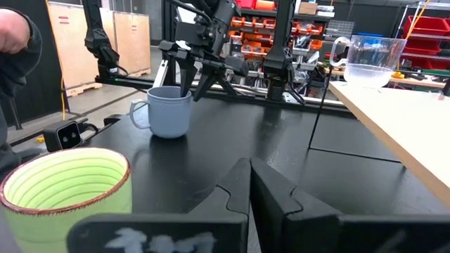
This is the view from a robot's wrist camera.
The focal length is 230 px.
State whether the gripper appears to the left or right of the grey-blue mug at column 169, row 106 in the photo.
1) left
2) right

2

Moving forward 20 centimeters, would the gripper's fingertips go farther than the grey-blue mug at column 169, row 106?
1) No
2) Yes

1

The grey-blue mug at column 169, row 106 is fixed in place; which horizontal direction should the green mug at column 71, row 185 be shifted to reach it?
1) left
2) right

2

Is the grey-blue mug at column 169, row 106 farther from or closer to the camera than the green mug at column 71, row 185? State which.
1) closer
2) farther

2

The grey-blue mug at column 169, row 106 doesn't move. Which direction in the frame, up or down, does the green mug at column 71, row 185 have to travel to reach it?
1) up
2) down

1

